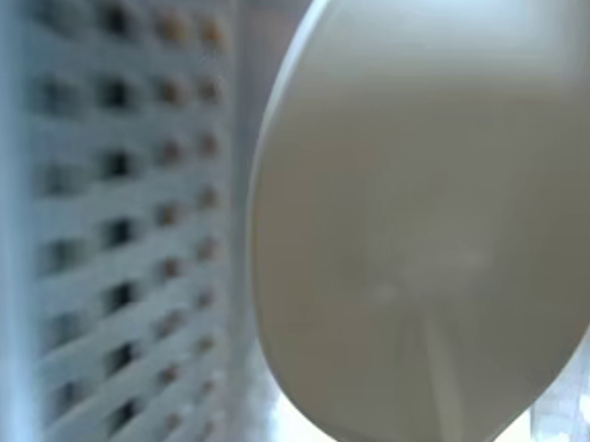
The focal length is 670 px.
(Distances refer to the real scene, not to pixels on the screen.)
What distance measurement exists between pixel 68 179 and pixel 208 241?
6.2 centimetres

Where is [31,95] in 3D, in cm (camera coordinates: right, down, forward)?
(-3.9, -1.9, 11.3)

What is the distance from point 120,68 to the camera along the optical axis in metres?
0.14

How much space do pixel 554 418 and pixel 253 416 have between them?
89mm

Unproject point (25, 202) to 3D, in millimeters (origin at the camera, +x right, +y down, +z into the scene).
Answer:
(-41, -3, 114)

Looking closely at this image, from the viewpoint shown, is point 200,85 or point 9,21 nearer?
point 9,21

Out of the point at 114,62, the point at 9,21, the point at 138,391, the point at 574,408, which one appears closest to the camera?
the point at 9,21

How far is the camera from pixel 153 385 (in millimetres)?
163

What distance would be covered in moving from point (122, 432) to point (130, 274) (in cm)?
3.5

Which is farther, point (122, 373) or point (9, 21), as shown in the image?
point (122, 373)

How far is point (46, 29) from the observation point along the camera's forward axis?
0.12 metres

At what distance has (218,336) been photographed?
193 millimetres

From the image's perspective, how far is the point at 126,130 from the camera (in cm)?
14.0

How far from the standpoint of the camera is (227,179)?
184mm

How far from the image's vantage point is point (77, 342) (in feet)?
0.43

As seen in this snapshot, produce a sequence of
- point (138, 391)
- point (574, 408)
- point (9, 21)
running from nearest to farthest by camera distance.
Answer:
point (9, 21)
point (138, 391)
point (574, 408)

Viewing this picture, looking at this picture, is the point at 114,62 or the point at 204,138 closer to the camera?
the point at 114,62

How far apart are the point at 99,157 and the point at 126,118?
0.01 m

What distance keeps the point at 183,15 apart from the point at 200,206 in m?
0.05

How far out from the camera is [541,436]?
0.18 m

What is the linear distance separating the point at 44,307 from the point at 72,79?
0.04m

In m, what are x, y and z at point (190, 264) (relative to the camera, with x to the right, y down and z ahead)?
(-0.025, 0.011, 0.176)

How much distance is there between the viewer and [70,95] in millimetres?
123
